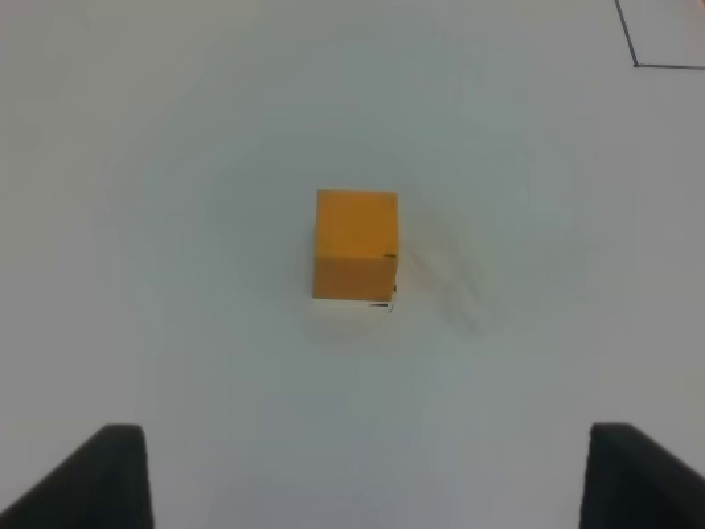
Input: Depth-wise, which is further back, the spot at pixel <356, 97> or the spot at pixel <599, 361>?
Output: The spot at pixel <356, 97>
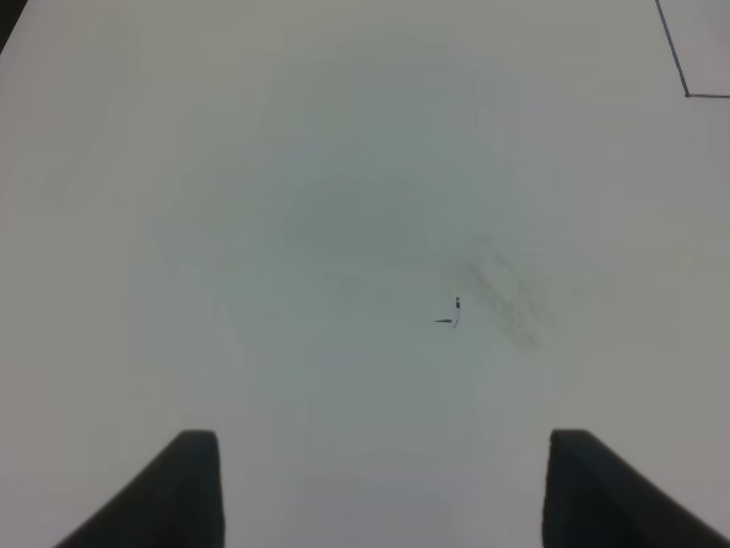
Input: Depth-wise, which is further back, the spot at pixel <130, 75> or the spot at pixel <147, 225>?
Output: The spot at pixel <130, 75>
